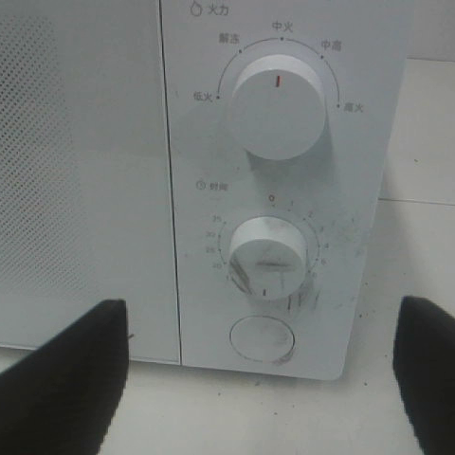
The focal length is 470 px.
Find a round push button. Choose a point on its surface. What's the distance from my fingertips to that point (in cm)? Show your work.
Where the fingertips would meet: at (263, 332), depth ≈ 12.0 cm
Round push button: at (263, 340), depth ≈ 26.2 cm
Forward = object depth - fingertip depth = 26.2 - 12.0 = 14.2 cm
Right of the fingertips ≈ 0.0 cm
Down from the fingertips ≈ 4.2 cm
Straight-line distance = sqrt(forward^2 + right^2 + down^2) = sqrt(14.2^2 + 0.0^2 + 4.2^2) = 14.8 cm
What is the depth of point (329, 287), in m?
0.238
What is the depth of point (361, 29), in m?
0.176
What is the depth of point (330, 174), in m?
0.205
